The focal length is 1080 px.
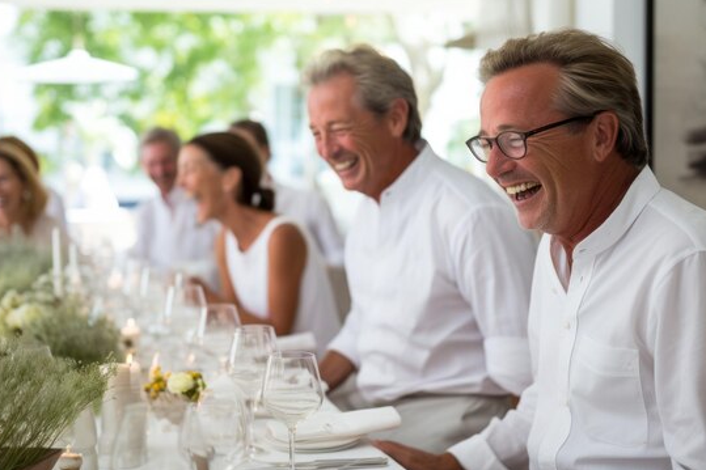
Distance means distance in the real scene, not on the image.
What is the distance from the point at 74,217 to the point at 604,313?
10573mm

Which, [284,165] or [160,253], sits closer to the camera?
[160,253]

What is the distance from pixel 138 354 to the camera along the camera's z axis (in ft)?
9.06

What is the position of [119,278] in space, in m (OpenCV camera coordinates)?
(-0.93, 0.17, 4.32)

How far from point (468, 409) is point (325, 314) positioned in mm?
1214

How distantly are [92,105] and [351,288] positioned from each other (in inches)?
574

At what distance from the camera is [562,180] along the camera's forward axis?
6.33 feet

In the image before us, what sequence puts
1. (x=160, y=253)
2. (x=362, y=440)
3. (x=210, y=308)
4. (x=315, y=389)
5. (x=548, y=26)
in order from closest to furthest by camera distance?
1. (x=315, y=389)
2. (x=362, y=440)
3. (x=210, y=308)
4. (x=548, y=26)
5. (x=160, y=253)

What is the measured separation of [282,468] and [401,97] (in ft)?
4.68

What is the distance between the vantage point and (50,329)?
8.08ft

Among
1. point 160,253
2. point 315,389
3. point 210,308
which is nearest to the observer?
point 315,389

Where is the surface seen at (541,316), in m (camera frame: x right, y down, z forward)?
(0.38, 0.16, 2.18)

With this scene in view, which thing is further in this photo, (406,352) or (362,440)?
(406,352)

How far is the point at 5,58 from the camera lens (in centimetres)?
1634

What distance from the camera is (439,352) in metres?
2.83

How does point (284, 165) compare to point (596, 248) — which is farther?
point (284, 165)

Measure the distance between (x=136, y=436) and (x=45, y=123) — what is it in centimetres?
1563

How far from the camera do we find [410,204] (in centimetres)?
294

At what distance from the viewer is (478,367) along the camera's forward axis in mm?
2807

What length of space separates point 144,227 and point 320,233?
1.14 meters

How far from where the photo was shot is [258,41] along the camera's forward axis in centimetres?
1658

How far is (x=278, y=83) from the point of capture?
17007mm

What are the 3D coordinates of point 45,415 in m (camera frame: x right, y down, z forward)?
(-0.39, 0.23, 1.38)
